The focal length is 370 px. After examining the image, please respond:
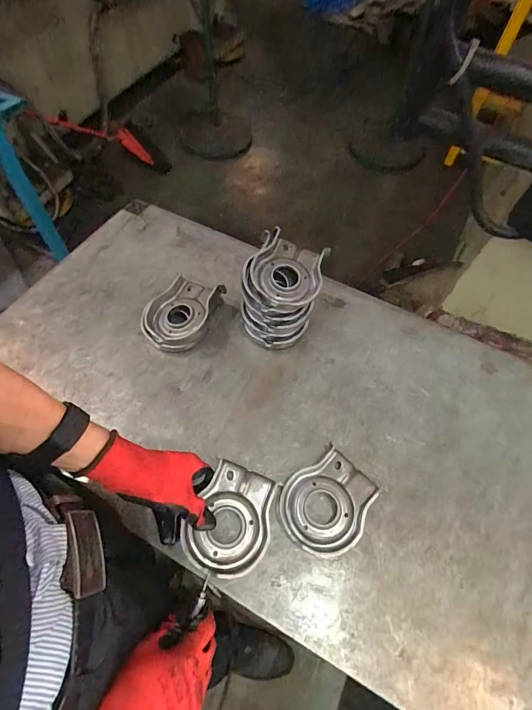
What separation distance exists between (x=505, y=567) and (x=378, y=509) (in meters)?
0.161

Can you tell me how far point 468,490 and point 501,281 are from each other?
1.069 ft

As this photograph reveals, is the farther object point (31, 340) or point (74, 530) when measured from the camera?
point (31, 340)

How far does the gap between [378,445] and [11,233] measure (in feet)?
6.366

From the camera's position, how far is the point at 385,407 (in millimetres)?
558

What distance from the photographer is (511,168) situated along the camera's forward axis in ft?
1.351

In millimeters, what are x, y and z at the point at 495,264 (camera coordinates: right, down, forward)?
(347, -137, 559)

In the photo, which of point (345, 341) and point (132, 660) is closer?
point (132, 660)

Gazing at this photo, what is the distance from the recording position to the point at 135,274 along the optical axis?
682mm

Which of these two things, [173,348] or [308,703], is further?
[308,703]

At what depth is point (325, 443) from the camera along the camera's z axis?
1.710 ft

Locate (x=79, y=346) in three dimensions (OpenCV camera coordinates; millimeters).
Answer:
(-295, -13, 584)

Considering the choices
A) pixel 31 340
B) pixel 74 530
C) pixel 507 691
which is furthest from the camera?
pixel 31 340

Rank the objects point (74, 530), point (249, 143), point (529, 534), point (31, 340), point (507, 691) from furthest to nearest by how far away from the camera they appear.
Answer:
point (249, 143), point (31, 340), point (529, 534), point (507, 691), point (74, 530)

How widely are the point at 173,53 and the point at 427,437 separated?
2578 millimetres

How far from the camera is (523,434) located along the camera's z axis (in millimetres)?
547

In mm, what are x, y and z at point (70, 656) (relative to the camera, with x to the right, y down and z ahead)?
(-147, 227, 279)

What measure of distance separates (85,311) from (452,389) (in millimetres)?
609

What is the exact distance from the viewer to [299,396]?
21.98 inches

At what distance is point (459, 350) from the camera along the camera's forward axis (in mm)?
615

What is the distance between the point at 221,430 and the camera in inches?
20.78

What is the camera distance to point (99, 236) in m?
0.697

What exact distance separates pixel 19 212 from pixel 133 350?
140.6 centimetres
